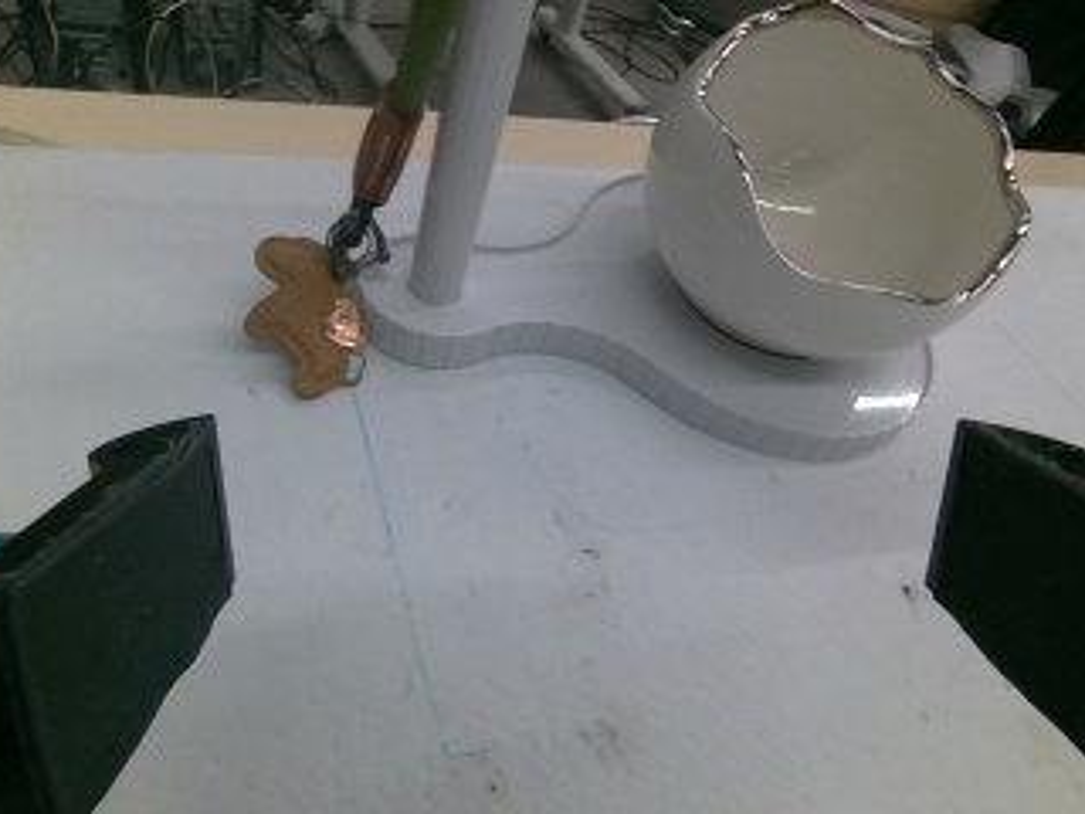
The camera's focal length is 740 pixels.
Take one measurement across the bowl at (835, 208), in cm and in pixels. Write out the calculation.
Actual size ≈ 12.6 cm
Opposite edges: (698, 62), (954, 319)
Apparent size = √((954 − 698)² + (319 − 62)²) = 363 px
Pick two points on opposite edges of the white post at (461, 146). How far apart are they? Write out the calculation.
Actual size ≈ 1.7 cm
Opposite edges: (439, 141), (491, 154)
Apparent size = √((491 − 439)² + (154 − 141)²) = 54 px
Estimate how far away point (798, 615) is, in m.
0.236
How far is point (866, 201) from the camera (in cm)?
31.6
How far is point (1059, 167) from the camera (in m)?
0.593
